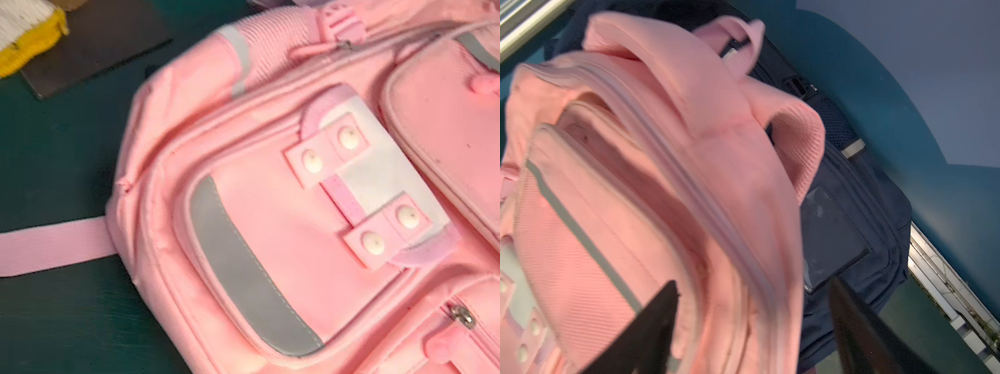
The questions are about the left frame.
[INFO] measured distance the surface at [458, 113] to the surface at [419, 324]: 13.5 cm
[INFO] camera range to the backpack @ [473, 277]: 30.4 cm
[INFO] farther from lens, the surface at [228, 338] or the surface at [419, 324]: The surface at [419, 324]
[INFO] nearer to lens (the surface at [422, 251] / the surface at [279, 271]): The surface at [279, 271]
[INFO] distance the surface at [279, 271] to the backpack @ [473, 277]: 12.1 cm
